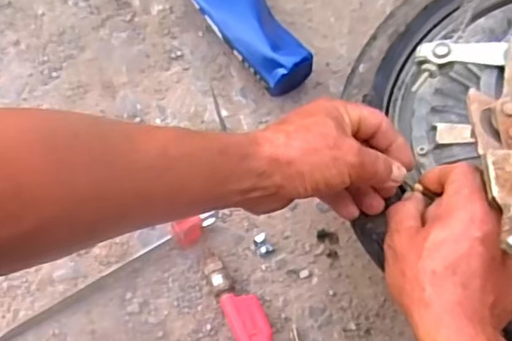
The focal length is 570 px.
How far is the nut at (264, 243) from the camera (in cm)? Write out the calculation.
Edges: (257, 234), (268, 256)
True size: about 2.4 cm
Apparent size = sqrt((268 - 257)^2 + (256 - 234)^2) = 25 px
Distance = focal length * true size / apparent size = 570 * 2.4 / 25 = 54.7 cm
